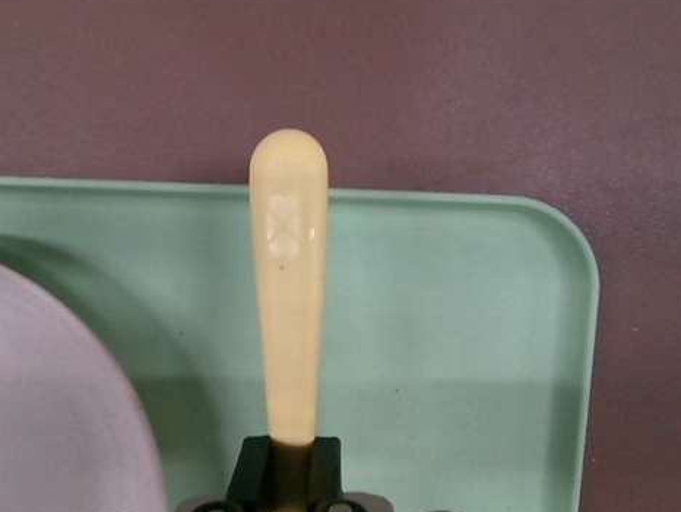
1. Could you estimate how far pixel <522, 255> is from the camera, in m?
Approximately 0.217 m
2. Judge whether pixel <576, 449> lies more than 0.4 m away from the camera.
No
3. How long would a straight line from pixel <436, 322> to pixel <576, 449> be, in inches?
Approximately 2.9 in
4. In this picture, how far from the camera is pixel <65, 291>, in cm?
Approximately 21.7 cm
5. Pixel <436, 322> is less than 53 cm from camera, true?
Yes
